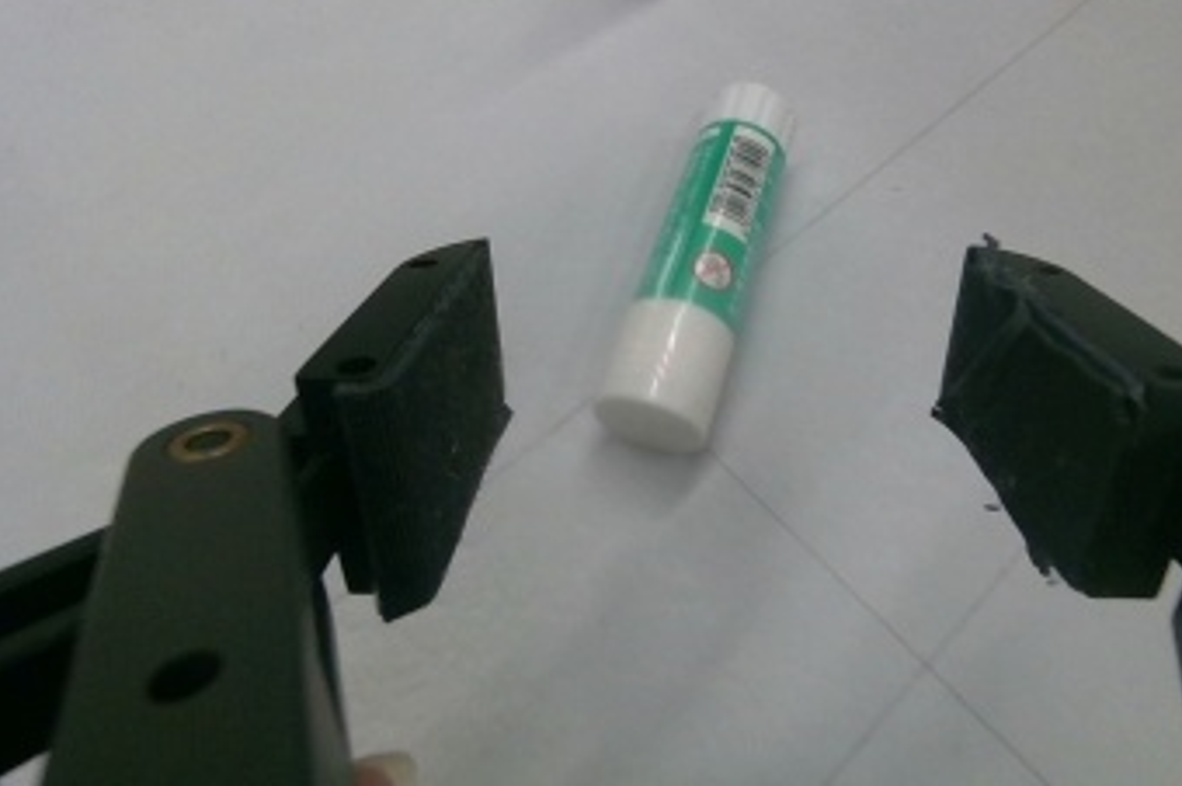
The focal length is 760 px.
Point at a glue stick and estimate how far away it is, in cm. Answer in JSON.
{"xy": [683, 321], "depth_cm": 16.2}
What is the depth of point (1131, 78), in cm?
23.4
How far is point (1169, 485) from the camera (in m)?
0.077
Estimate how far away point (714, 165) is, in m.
0.182
